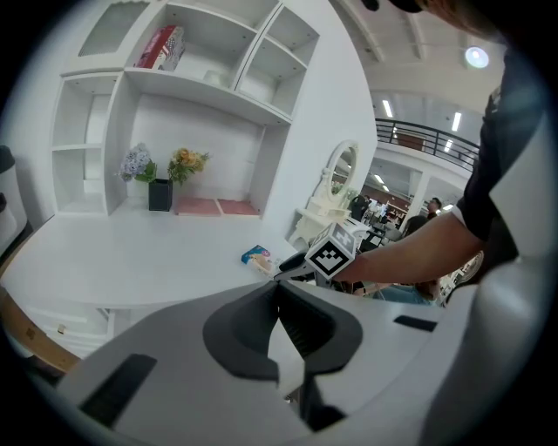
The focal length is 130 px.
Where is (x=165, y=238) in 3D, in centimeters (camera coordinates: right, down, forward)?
(-35.5, 5.7, 34.1)

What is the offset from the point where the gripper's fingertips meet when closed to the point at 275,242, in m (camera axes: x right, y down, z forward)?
(-0.014, 0.039, 0.432)

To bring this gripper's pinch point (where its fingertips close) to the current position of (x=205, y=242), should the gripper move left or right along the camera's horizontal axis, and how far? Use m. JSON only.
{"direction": "left", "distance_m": 0.244}

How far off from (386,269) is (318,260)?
0.452 feet

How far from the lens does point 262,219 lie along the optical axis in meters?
0.72

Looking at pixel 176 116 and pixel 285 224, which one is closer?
pixel 176 116

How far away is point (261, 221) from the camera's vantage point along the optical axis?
2.247 ft

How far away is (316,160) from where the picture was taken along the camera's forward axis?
107.4 centimetres

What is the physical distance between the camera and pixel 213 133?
1.881 ft

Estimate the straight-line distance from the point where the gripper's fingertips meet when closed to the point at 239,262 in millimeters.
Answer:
297

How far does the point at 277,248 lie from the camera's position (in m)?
0.51

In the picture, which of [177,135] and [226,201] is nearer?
[177,135]

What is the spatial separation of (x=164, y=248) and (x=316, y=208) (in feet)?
3.78

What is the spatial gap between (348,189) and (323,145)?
2.430 ft

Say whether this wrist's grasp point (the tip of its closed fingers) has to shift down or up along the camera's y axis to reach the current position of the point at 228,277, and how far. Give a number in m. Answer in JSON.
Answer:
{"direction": "down", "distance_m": 0.093}

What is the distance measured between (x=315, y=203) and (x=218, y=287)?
1115 mm

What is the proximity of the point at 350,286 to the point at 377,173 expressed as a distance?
598.1 cm

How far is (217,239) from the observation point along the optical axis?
0.43m

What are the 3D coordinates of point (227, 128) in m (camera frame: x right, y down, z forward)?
(-0.270, -0.496, 0.598)

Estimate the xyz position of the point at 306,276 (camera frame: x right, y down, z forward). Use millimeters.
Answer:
(62, 121, 267)

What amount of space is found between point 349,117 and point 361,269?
1531 mm

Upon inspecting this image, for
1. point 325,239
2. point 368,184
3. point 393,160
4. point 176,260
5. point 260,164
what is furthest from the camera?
point 368,184

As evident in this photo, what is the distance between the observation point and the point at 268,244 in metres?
0.51

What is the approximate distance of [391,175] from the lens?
3.94m

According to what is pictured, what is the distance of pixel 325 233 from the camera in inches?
9.40

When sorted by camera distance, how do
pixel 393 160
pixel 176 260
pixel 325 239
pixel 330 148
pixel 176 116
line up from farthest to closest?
pixel 393 160 → pixel 330 148 → pixel 176 116 → pixel 176 260 → pixel 325 239

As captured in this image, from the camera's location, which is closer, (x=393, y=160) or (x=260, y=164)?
(x=260, y=164)
